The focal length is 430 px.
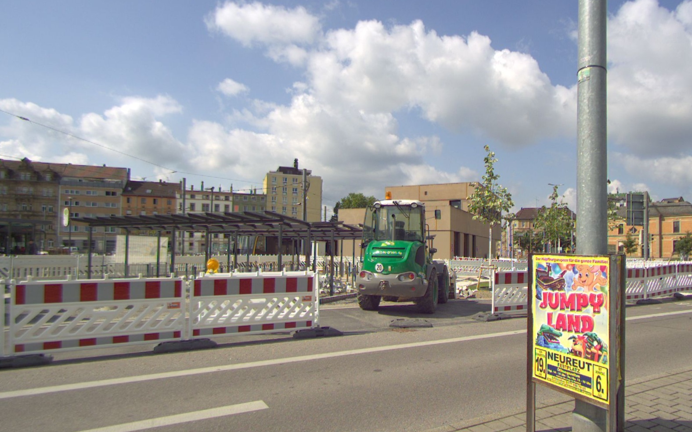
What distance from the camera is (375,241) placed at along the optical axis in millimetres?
10155

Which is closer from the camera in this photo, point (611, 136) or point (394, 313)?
point (611, 136)

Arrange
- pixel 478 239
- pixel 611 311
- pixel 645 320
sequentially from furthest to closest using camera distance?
pixel 478 239, pixel 611 311, pixel 645 320

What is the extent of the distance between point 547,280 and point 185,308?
10574mm

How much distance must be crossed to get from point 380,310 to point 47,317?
7615 millimetres

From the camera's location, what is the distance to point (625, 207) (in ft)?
106

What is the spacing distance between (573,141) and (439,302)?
9186 mm

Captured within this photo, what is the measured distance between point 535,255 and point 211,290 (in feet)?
17.9

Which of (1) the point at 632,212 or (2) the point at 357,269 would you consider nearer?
(2) the point at 357,269

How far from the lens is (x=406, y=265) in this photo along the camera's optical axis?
31.8 feet

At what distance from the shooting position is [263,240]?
108 ft

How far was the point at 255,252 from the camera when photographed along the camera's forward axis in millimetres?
27007

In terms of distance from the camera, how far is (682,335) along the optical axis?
688cm

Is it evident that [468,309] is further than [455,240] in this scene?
No

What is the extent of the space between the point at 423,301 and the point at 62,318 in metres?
7.51

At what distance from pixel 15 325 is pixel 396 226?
25.4ft

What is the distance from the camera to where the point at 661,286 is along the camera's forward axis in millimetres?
13401

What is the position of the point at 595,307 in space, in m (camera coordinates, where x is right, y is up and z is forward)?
(6.55, -2.31, 10.85)

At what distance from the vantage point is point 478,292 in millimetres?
14134

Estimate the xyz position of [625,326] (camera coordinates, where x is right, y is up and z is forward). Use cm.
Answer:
(535, -202, 782)

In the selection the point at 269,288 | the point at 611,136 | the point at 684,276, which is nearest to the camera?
the point at 611,136

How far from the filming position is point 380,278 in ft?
31.7

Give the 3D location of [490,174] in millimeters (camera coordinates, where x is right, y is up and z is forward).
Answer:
(6287, 1736, 18422)
